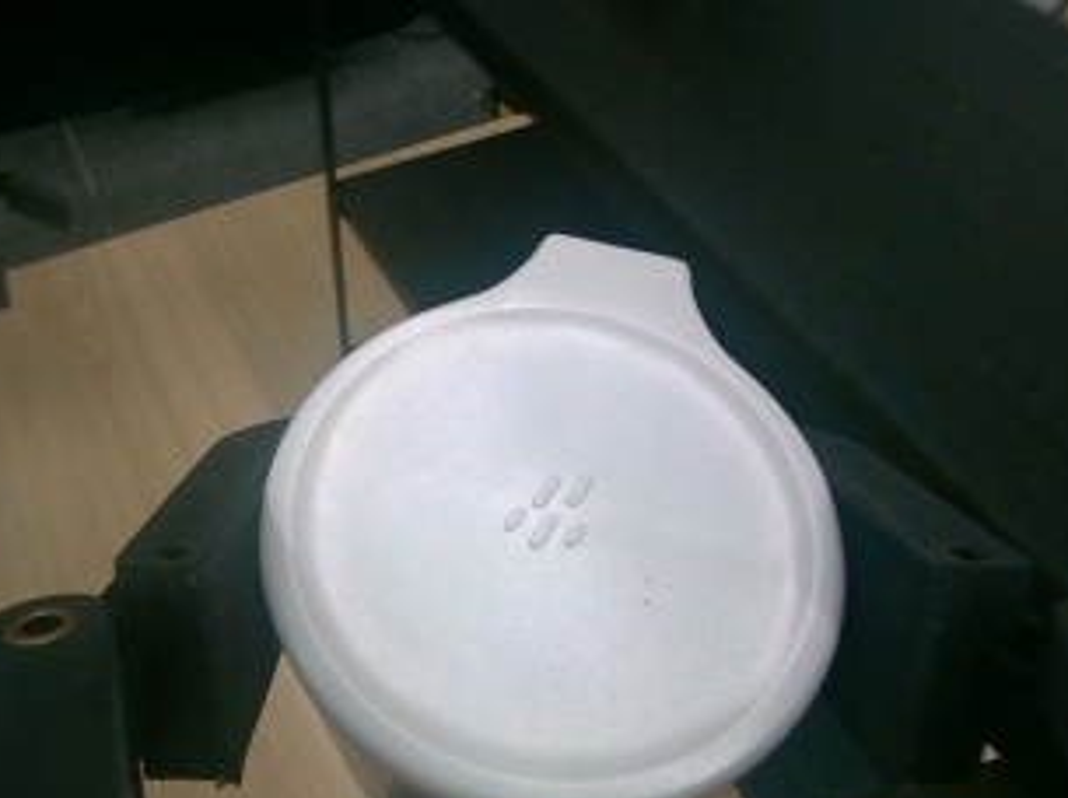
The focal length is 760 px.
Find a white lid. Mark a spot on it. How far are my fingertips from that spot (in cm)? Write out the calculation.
Where the fingertips would meet: at (521, 464), depth: about 11.2 cm
White lid: at (551, 554), depth: about 7.9 cm
Forward = object depth - fingertip depth = 7.9 - 11.2 = -3.3 cm
Right of the fingertips: about 0.0 cm
Down from the fingertips: about 0.7 cm
Distance = sqrt(forward^2 + right^2 + down^2) = sqrt((-3.3)^2 + 0.0^2 + 0.7^2) = 3.4 cm
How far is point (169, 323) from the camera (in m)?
0.665
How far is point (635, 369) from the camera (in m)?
0.090
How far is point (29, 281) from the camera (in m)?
0.685
